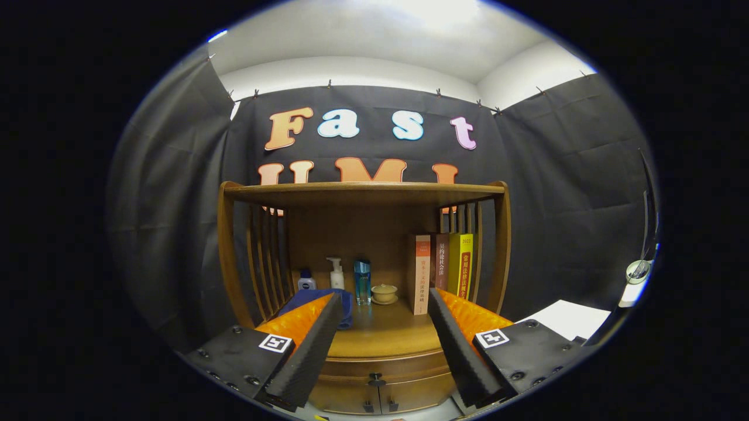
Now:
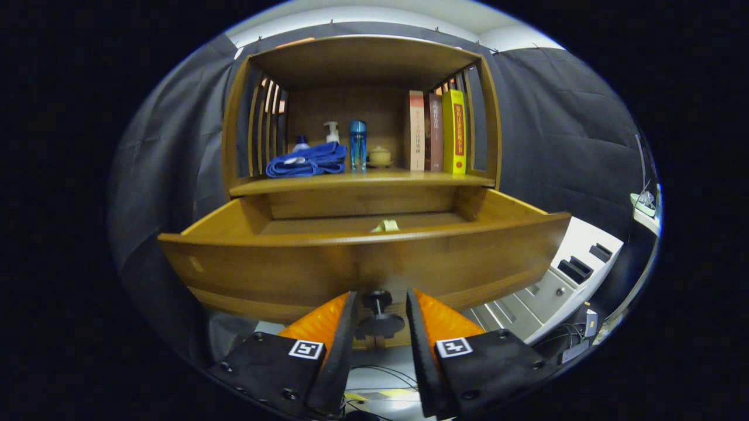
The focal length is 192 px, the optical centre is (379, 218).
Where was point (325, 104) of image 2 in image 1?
[326, 231]
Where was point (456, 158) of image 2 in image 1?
hidden
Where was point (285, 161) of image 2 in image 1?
hidden
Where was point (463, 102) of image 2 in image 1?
[472, 247]
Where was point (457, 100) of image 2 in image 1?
[466, 247]
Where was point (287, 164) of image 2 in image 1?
hidden
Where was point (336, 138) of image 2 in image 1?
[340, 276]
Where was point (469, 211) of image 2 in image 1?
hidden
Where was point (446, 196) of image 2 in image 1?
hidden
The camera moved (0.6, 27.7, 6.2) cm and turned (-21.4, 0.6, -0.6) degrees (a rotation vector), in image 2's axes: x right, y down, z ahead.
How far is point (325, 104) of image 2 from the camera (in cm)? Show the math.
Match in image 1: (326, 231)
Lens distortion: too large to triangulate
Depth ≈ 53.9 cm
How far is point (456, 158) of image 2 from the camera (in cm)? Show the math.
Match in image 1: hidden, so can't triangulate
Depth ≈ 44.1 cm
